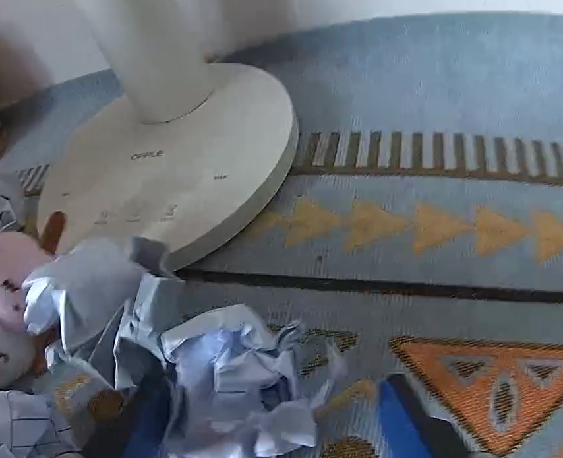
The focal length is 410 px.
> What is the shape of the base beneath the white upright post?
Round and flat
> How much distance separates the camera from the surface at x=12, y=154? Roughly is fine. Answer in a sentence.
That's 301 millimeters.
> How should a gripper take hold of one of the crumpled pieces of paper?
Gently, with a light pinch
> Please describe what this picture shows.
The picture shows crumpled pieces of paper lying beside the round white base of an upright post, on a blue-grey patterned textile with orange and brown designs.
> I want to know how far the patterned mat at pixel x=498, y=87 is from the camera. Roughly is fine. Tell me briefly.
About 195 millimeters.
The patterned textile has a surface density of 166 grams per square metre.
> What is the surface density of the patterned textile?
166 grams per square metre
